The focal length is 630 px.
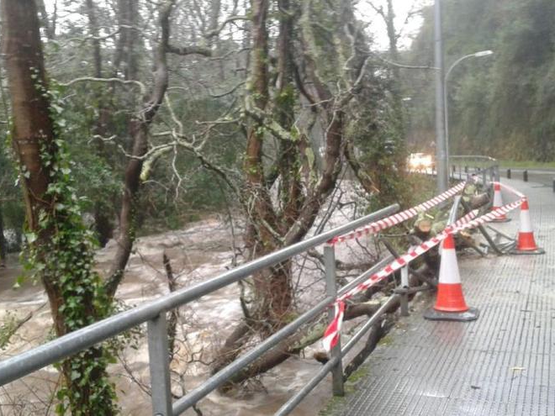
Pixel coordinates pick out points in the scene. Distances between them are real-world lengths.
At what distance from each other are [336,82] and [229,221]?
349 centimetres

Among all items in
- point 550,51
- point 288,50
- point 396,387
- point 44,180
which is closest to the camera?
point 396,387

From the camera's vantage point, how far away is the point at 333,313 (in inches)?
178

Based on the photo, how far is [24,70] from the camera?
7.59m

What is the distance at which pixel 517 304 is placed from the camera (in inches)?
281

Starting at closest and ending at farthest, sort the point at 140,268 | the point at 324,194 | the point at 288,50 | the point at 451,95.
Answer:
the point at 324,194 < the point at 288,50 < the point at 140,268 < the point at 451,95

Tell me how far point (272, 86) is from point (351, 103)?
1684mm

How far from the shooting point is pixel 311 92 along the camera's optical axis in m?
14.4

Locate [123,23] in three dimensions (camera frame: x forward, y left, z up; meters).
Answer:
(14.67, 3.58, 4.30)

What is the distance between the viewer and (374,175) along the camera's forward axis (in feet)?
53.0

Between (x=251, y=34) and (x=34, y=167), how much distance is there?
712 cm

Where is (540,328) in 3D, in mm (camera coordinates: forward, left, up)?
(6209, -2554, -1169)

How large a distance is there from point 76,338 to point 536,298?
6.44m

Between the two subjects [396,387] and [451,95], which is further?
[451,95]

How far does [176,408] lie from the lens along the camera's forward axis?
265 cm

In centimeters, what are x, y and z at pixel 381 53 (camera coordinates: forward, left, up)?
(1754, -286, 427)

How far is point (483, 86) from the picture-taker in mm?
51923

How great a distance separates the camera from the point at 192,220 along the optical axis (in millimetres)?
21033

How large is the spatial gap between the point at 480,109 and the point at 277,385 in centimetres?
4833

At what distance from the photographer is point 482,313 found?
6.77 m

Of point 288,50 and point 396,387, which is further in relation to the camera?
point 288,50

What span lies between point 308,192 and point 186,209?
725cm

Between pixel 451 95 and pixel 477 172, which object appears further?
pixel 451 95
